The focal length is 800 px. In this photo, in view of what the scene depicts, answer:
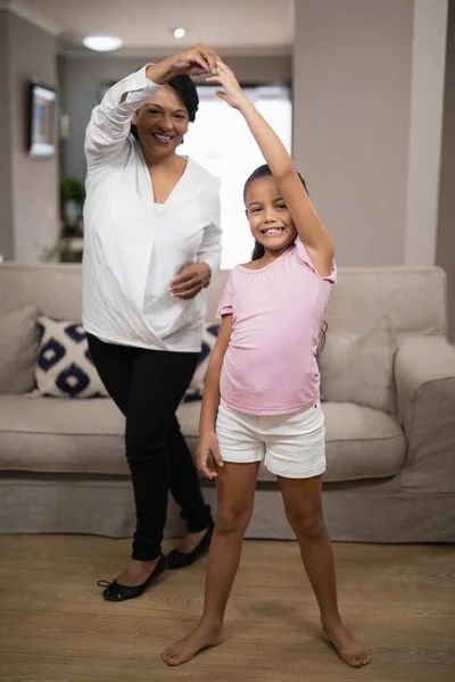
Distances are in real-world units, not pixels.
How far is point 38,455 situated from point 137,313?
0.77 m

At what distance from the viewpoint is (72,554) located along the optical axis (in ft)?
8.21

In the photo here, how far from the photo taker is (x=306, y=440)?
1.78 metres

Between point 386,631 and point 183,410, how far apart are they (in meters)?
0.96

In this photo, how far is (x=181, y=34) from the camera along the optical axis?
7.31 meters

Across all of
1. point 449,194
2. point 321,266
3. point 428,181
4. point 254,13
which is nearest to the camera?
point 321,266

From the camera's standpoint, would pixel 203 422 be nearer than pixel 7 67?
Yes

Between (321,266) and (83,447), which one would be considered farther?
(83,447)

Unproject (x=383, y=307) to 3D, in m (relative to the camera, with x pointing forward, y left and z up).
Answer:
(2.97, -0.58, 0.12)

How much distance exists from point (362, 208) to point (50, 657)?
2695mm

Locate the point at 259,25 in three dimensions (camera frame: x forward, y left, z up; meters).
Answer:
(6.91, -0.28, 2.73)

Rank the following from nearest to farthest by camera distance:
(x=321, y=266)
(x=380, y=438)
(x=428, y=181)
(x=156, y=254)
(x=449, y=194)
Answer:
(x=321, y=266) → (x=156, y=254) → (x=380, y=438) → (x=428, y=181) → (x=449, y=194)

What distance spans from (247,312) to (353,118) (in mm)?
2433

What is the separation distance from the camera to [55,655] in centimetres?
191

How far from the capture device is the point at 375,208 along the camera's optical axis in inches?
154

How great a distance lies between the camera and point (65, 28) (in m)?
7.14

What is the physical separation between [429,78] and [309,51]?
1.94 ft

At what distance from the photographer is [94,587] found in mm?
2283

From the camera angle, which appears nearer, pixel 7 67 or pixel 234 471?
pixel 234 471

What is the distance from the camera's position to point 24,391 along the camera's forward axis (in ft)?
9.64

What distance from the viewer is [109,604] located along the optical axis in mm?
2174

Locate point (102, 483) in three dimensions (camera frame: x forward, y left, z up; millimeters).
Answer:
(2602, 405, -464)

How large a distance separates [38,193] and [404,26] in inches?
155
